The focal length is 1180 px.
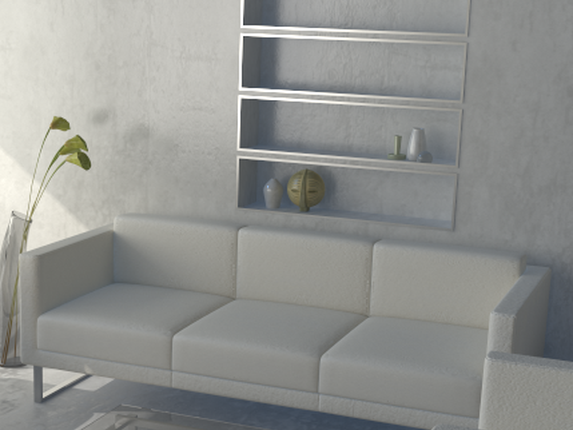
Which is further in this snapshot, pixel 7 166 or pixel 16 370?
pixel 7 166

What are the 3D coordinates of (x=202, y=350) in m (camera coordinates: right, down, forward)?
(-0.30, 0.49, 4.24)

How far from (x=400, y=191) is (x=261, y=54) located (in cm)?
84

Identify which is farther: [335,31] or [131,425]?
[335,31]

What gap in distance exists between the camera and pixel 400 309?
460 centimetres

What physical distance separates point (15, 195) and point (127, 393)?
1222mm

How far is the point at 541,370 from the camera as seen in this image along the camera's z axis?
330 cm

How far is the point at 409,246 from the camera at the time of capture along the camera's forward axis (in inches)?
180

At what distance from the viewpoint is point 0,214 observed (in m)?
5.45

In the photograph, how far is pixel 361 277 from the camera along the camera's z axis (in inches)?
183

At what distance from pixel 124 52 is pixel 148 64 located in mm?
123

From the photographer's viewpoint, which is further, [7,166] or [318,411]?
[7,166]

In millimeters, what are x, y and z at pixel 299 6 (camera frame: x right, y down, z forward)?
(53, -871, 5027)

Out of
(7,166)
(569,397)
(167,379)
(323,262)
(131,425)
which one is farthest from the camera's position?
(7,166)

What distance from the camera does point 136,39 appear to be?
5074mm

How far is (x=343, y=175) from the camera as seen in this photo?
5.07 m

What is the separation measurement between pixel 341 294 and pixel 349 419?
1.63ft

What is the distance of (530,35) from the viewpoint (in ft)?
14.8

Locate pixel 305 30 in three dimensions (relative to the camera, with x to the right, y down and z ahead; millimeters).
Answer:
(73, -738, 4806)

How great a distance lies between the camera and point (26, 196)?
539 centimetres

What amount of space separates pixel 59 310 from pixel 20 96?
4.10 ft

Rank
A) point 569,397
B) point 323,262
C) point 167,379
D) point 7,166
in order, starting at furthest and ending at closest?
1. point 7,166
2. point 323,262
3. point 167,379
4. point 569,397

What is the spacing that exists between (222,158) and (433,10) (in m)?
1.05
